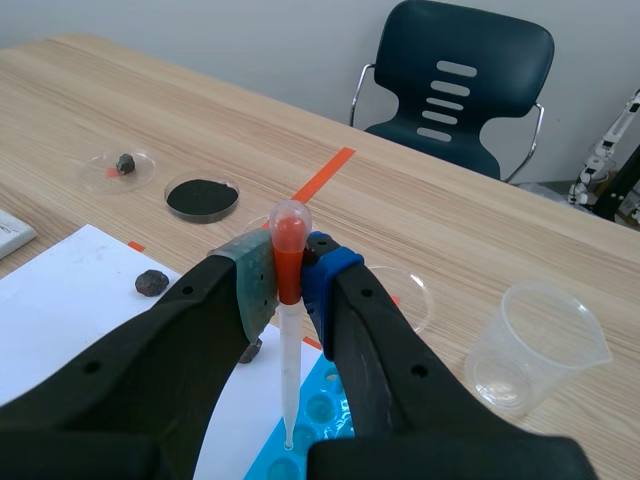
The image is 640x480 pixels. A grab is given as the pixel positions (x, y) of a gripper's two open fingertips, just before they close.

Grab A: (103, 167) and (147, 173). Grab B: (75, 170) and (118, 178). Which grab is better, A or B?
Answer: A

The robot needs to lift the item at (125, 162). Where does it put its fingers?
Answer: [[114, 165], [137, 173]]

